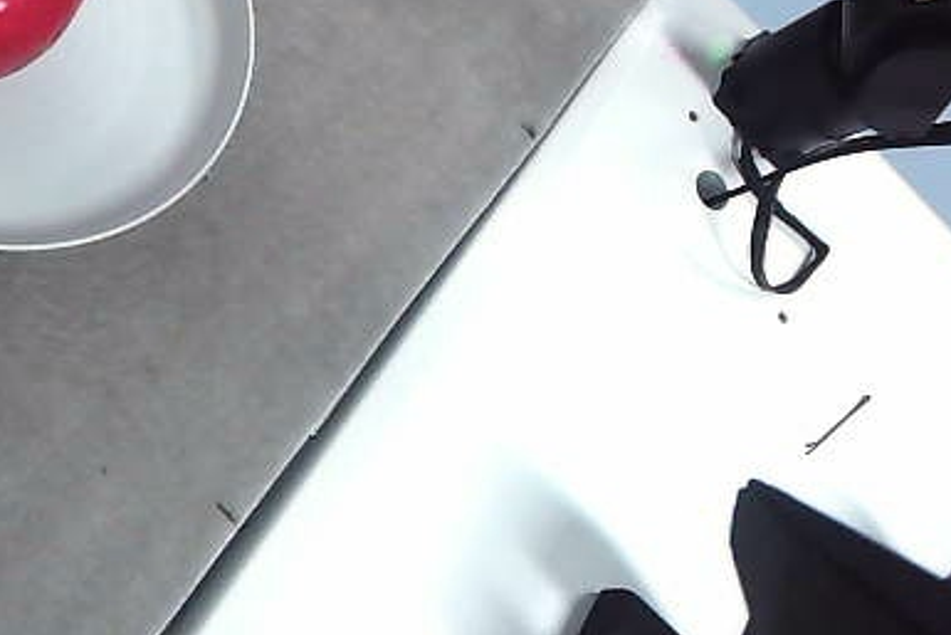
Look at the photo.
[request] Tell me the sideways distance I'd have to cover to line up with the plate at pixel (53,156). Reply in plain English.
[reply] Just about 9.5 centimetres to the left.
[request] Along the direction of approach, how far does the plate lie ahead of the tips? Reply in plain English.
[reply] About 27.3 centimetres.
